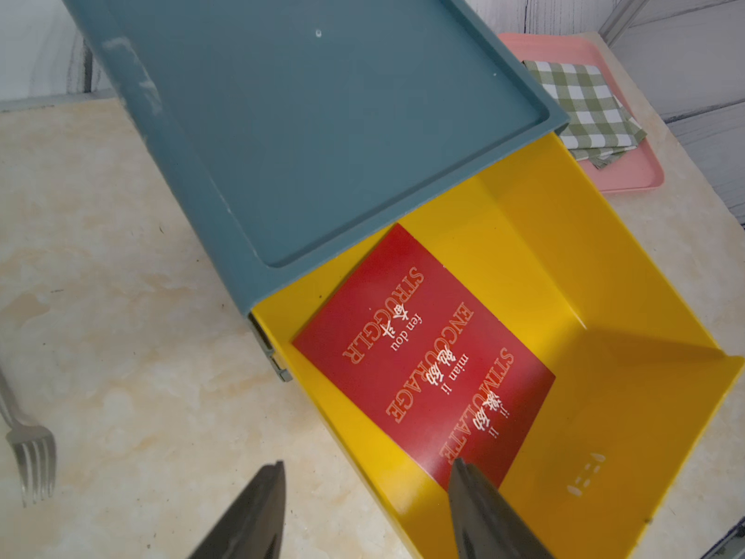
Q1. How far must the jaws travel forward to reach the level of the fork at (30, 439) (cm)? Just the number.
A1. 12.0

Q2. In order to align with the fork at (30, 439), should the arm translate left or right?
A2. left

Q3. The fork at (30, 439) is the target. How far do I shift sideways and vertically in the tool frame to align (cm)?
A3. left by 27.5 and down by 12.8

